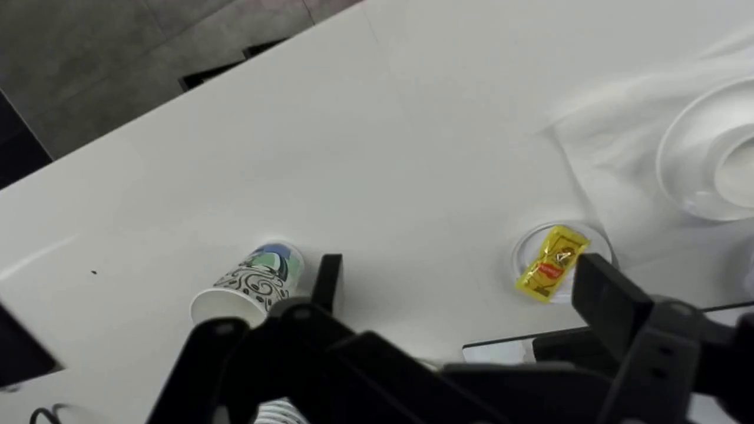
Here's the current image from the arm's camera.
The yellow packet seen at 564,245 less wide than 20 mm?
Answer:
No.
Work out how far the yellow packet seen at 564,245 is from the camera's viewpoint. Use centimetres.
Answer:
Roughly 41.8 cm.
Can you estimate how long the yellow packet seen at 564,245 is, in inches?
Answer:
Roughly 3.0 in.
